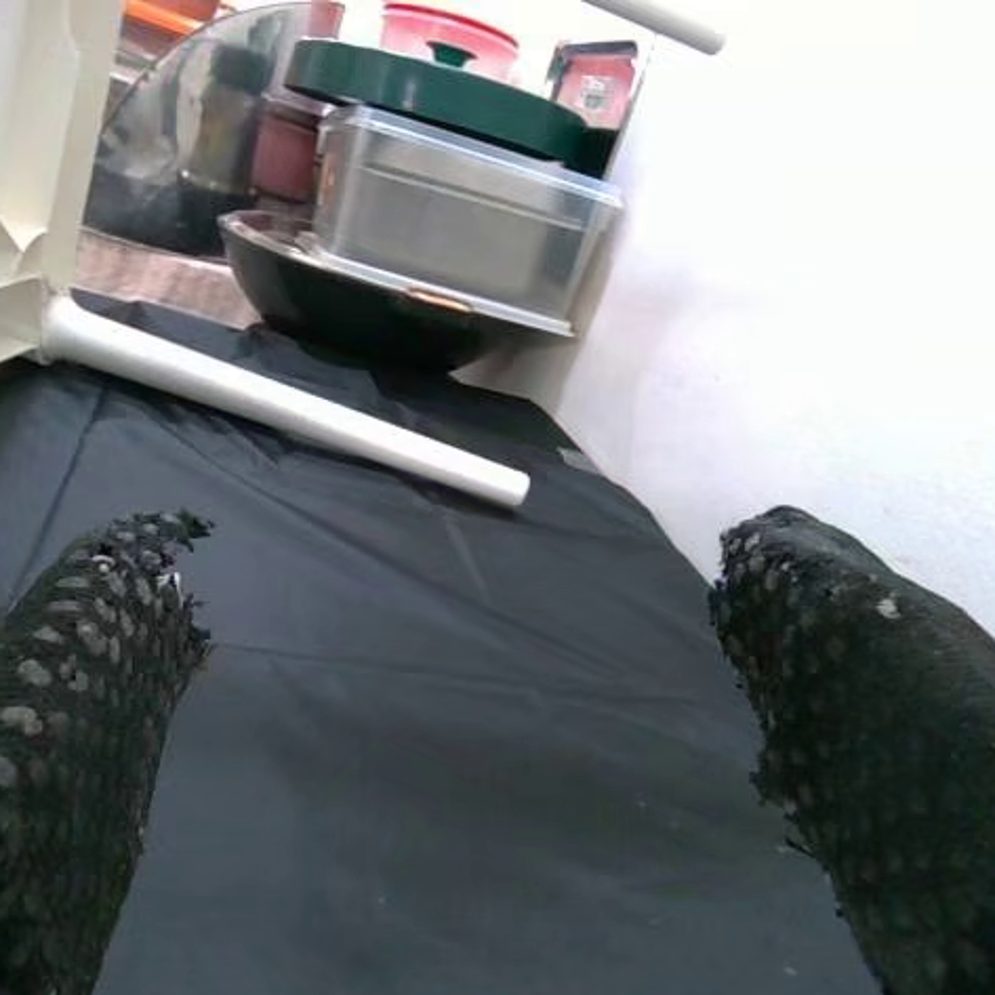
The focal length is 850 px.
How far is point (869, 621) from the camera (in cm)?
7.4
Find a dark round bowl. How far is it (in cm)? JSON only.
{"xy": [306, 295], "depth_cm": 85.9}
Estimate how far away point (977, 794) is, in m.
0.061
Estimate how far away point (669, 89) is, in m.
0.791
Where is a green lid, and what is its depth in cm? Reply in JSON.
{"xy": [455, 99], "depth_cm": 77.7}
